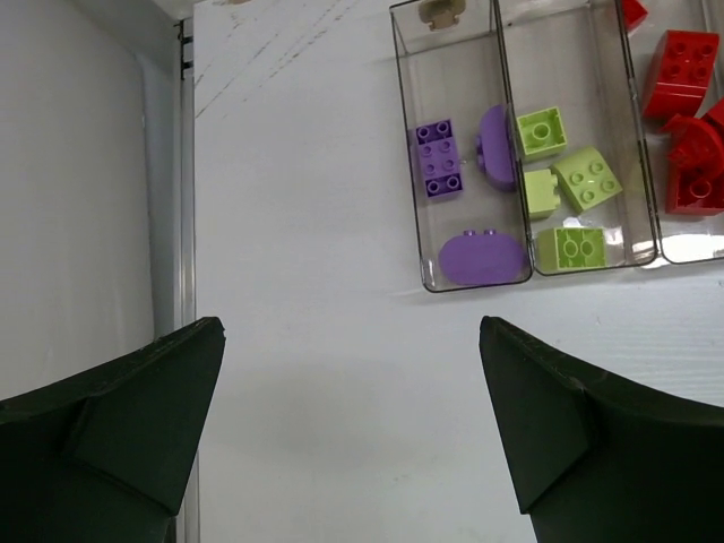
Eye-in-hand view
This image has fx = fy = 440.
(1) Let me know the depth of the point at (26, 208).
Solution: 38.5 cm
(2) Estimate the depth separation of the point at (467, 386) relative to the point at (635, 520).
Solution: 30.0 cm
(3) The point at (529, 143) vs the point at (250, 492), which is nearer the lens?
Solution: The point at (529, 143)
